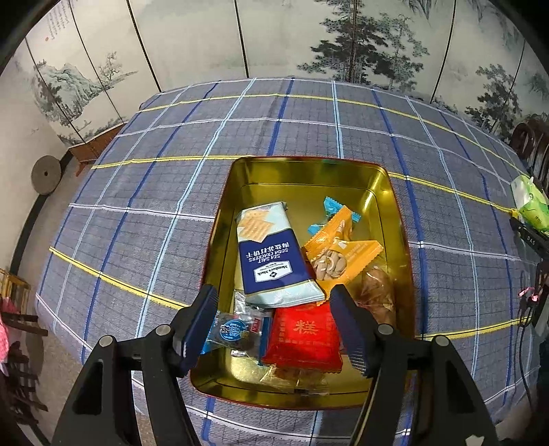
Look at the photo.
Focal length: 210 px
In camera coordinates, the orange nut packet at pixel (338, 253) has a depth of 162 mm.
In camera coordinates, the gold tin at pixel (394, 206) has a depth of 188 mm.
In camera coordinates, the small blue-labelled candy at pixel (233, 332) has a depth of 144 mm.
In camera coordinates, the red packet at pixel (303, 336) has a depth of 145 mm.
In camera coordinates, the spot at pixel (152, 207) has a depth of 270 mm.
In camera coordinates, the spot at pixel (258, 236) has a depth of 200 mm.
